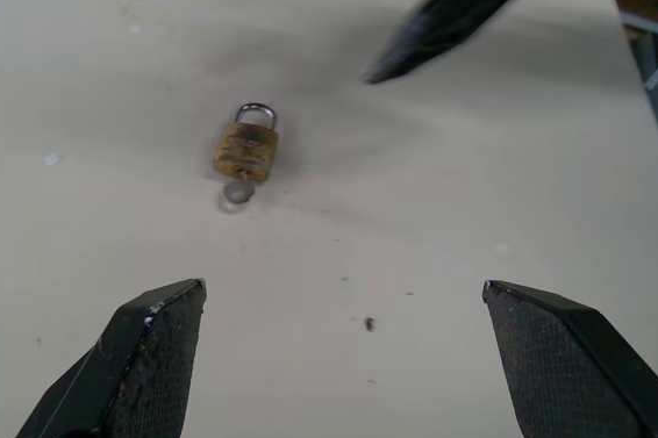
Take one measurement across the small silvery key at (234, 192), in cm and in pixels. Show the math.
Real size ≈ 1.2 cm
Endpoints: (222, 192), (254, 192)
Size in pixels = 254 - 222 = 32 px
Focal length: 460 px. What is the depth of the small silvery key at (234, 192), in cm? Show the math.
Depth = focal length × real size / size in pixels = 460 × 1.2 / 32 = 17.2 cm
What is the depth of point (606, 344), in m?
0.069
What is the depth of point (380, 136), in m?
0.201
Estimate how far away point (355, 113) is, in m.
0.206
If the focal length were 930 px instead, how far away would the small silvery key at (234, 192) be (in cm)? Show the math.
Depth = focal length × real size / size in pixels = 930 × 1.2 / 32 = 34.9 cm
